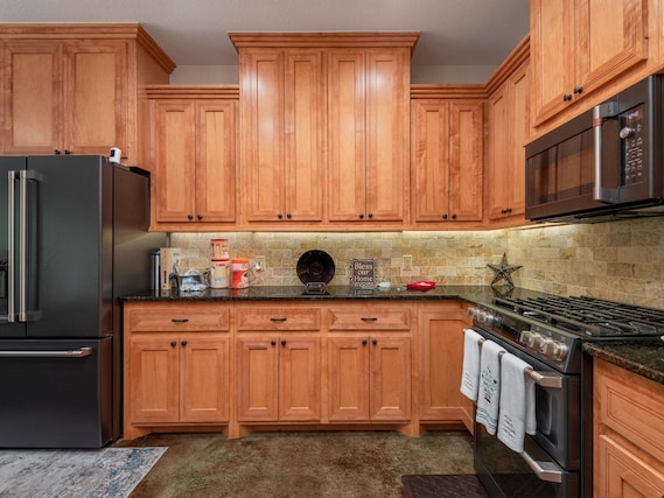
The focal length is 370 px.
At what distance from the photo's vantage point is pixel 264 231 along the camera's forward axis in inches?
115

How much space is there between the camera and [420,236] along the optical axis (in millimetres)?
3123

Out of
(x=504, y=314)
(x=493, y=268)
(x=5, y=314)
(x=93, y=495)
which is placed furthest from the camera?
(x=493, y=268)

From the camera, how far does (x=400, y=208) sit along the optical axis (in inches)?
110

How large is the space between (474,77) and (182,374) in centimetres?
336

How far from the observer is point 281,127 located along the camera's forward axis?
9.22ft

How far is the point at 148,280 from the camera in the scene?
2.92 metres

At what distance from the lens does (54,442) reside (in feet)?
7.86

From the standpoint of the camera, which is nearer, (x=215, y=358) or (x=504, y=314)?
(x=504, y=314)

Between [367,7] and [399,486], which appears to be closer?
[399,486]

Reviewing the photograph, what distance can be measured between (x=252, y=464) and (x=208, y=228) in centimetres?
168

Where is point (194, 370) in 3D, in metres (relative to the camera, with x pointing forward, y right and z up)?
(2.55, -0.94, -0.83)

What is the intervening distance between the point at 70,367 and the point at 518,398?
2.57 metres

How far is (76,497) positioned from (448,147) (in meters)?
3.18

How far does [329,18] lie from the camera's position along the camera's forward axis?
2.57 m

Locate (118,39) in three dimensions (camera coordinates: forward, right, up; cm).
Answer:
(271, -154, 152)

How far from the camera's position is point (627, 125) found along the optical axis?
1.27 m

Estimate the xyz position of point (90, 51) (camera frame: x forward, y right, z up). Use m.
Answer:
(2.73, -1.75, 1.43)

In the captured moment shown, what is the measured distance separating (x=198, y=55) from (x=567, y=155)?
2.87 m

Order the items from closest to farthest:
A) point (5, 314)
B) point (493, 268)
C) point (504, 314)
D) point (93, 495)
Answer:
point (504, 314) < point (93, 495) < point (5, 314) < point (493, 268)

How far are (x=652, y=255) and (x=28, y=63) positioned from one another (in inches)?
161

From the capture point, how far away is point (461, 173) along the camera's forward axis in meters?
2.83
